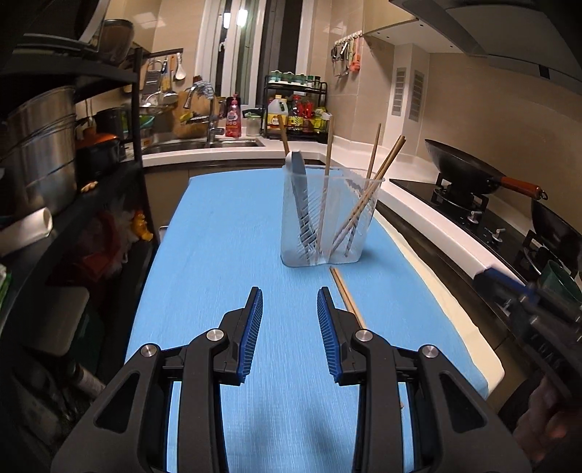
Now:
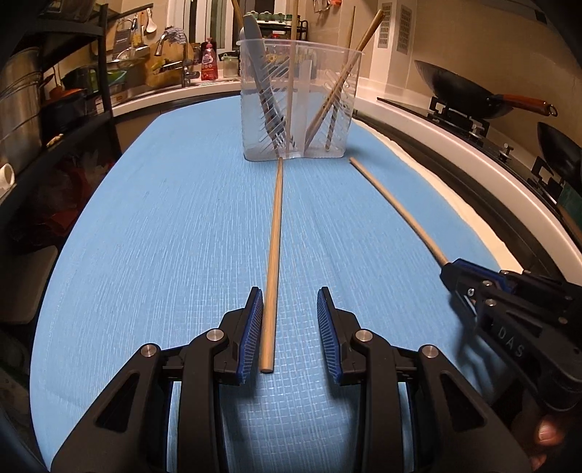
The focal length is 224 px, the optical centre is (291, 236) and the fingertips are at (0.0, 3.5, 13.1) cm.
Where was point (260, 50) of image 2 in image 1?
[304, 184]
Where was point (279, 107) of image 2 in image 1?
[312, 223]
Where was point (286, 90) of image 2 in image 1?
[319, 210]
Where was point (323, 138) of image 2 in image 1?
[344, 247]
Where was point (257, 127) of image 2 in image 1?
[294, 239]
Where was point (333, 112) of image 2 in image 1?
[353, 229]
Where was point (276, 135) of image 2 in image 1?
[308, 244]
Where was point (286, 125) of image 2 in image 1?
[317, 238]
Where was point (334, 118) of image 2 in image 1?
[353, 233]
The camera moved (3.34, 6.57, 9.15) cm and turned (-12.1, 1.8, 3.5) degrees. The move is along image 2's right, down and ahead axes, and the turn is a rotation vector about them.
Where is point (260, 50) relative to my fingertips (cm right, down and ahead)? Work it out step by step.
In image 1: (304, 184)
Lens distortion: too large to triangulate
Depth ~ 17.5 cm
Right of the camera ~ -3.2 cm
Down from the camera ~ -19.7 cm
From the fingertips = (right, down, depth) - fingertips = (-3.2, -19.7, 17.5) - (0.0, 3.5, 13.1) = (-3.2, -23.2, 4.4) cm
Would closing now pinch that exact spot? no
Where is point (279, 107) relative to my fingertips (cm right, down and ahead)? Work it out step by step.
In image 1: (312, 223)
Lens distortion: too large to triangulate
Depth ~ 23.2 cm
Right of the camera ~ -1.4 cm
Down from the camera ~ -15.3 cm
From the fingertips = (right, down, depth) - fingertips = (-1.4, -15.3, 23.2) - (0.0, 3.5, 13.1) = (-1.4, -18.8, 10.1) cm
Would closing now pinch that exact spot? no
